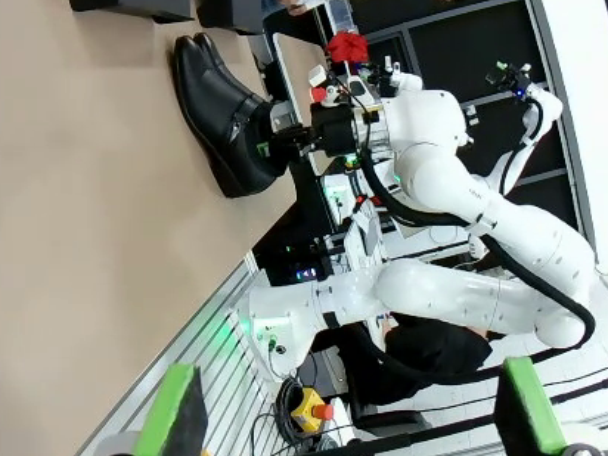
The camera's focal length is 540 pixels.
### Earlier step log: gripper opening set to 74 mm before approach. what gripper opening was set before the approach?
74 mm

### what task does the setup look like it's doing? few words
robot arm handling black shoes

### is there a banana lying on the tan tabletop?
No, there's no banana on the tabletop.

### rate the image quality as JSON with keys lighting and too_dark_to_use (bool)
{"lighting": "bright indoor", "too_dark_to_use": false}

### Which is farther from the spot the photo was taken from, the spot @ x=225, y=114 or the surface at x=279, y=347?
surface at x=279, y=347

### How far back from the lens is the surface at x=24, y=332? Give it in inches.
14.9

